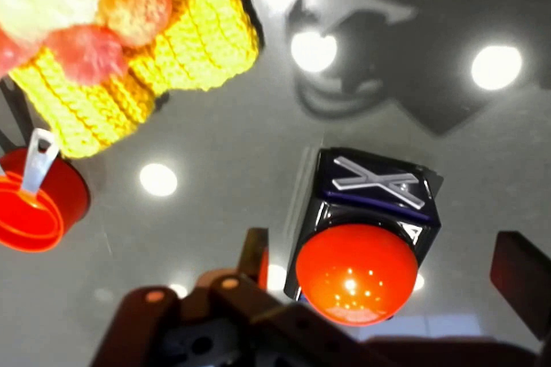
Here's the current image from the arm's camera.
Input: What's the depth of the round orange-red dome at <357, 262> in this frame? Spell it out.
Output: Twenty-eight centimetres
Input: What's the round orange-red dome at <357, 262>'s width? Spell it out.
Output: Eight centimetres
